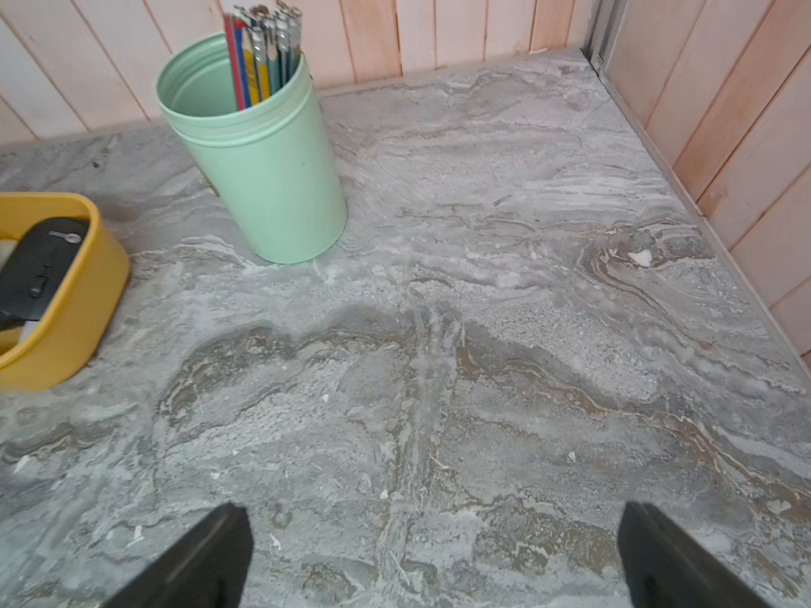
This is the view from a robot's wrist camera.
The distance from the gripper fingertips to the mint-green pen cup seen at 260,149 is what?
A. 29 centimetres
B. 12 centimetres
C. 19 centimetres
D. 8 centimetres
A. 29 centimetres
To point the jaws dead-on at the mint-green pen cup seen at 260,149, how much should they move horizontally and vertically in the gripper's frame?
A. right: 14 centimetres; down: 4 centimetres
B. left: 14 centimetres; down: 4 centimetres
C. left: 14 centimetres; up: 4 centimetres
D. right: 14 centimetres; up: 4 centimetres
C. left: 14 centimetres; up: 4 centimetres
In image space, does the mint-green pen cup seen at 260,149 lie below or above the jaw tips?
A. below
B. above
B. above
